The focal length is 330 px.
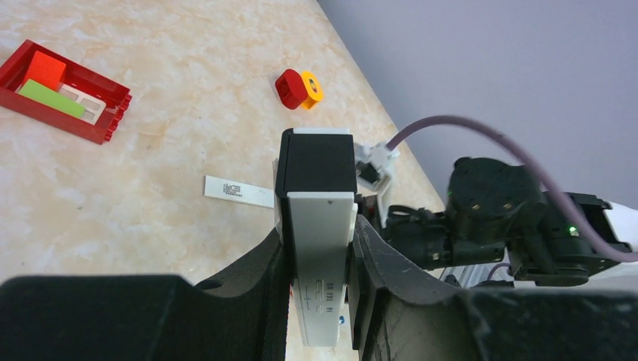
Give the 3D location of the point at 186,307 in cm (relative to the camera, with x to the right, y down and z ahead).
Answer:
(-1.4, 1.3, 3.3)

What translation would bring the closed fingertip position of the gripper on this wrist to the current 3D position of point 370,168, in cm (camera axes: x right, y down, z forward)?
(4.2, -3.0, 14.4)

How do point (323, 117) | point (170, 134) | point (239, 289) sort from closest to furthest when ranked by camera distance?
1. point (239, 289)
2. point (170, 134)
3. point (323, 117)

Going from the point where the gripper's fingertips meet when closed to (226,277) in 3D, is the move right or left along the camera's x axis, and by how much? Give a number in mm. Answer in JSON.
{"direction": "left", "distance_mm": 24}

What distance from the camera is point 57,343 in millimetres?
30

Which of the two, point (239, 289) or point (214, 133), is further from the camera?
point (214, 133)

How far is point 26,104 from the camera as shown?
0.308 metres

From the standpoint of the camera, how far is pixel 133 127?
0.387 meters

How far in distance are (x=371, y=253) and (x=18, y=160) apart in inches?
14.58

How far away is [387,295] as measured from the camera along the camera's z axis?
6.4cm

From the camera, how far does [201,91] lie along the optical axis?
471mm

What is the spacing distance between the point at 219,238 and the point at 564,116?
2.258ft

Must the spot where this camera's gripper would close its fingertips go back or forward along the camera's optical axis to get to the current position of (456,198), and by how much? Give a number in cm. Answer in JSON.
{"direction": "forward", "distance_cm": 10.6}

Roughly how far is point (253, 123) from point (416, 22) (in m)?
0.484

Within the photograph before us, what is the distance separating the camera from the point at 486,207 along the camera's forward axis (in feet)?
0.807

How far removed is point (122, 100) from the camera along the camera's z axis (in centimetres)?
37.2

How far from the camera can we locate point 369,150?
12.18 inches

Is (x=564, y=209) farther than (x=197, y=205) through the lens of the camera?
No

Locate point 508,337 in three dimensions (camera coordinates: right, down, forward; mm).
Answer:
(18, 15, 31)

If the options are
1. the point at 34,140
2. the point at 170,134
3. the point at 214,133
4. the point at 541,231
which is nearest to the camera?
the point at 541,231

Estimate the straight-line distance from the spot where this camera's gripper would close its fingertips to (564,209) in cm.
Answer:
25.5

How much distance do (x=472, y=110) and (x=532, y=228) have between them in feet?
1.758

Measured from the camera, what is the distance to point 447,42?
0.722m

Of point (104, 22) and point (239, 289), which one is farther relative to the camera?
point (104, 22)

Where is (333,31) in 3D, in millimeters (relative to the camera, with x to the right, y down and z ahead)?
(23, -363, 792)

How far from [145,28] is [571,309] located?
0.552m

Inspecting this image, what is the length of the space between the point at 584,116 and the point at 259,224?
64.9 centimetres
